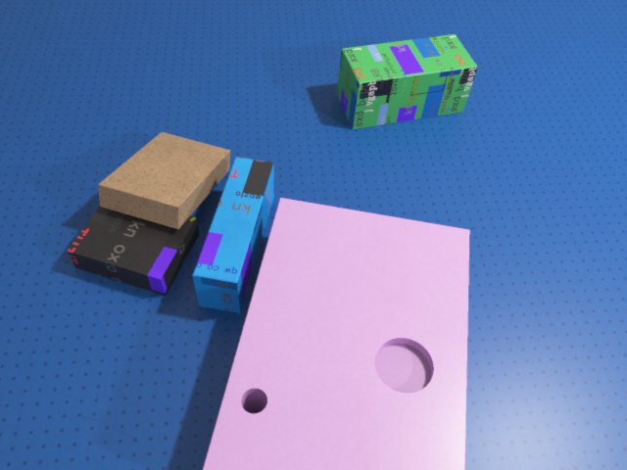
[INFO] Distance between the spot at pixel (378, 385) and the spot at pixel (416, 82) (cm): 28.2 centimetres
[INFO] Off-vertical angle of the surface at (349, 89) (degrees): 0°
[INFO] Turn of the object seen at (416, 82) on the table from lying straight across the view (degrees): 16°
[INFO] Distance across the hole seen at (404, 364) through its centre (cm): 3.5 centimetres
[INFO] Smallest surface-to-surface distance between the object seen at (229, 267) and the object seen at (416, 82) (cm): 10.8 centimetres
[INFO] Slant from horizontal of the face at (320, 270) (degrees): 0°
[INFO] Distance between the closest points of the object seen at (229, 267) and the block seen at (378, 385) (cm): 1.3 centimetres
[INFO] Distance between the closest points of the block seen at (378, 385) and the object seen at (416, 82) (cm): 13.2 centimetres
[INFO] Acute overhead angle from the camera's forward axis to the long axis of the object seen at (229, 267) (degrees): 6°
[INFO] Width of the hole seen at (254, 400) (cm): 1.5 centimetres
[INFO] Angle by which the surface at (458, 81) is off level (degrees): 90°
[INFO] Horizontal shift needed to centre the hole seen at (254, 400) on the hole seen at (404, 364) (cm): 8.9 centimetres
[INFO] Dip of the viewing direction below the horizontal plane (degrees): 53°
